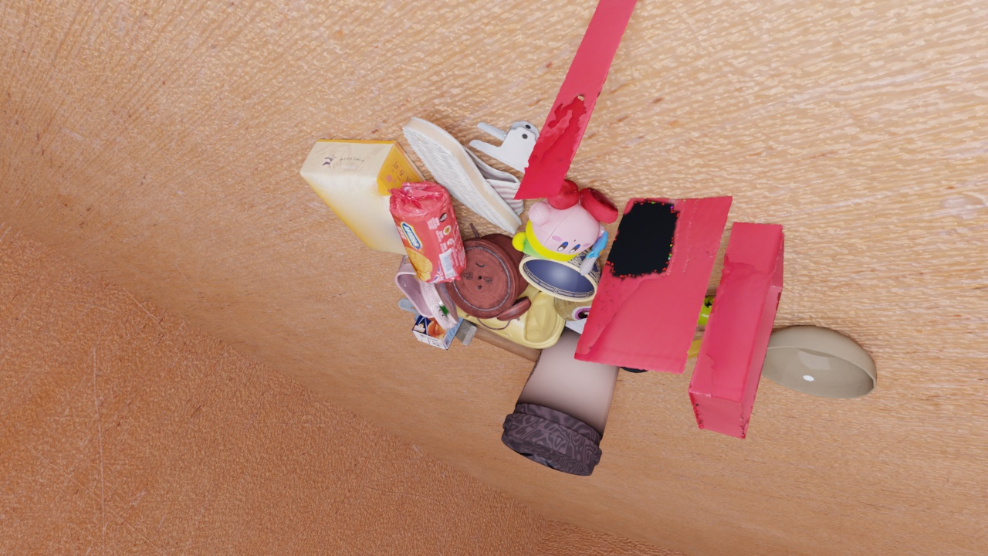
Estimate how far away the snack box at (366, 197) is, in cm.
100.9
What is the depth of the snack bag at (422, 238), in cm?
92.7
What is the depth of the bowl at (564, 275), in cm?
96.9
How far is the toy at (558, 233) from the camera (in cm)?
85.1
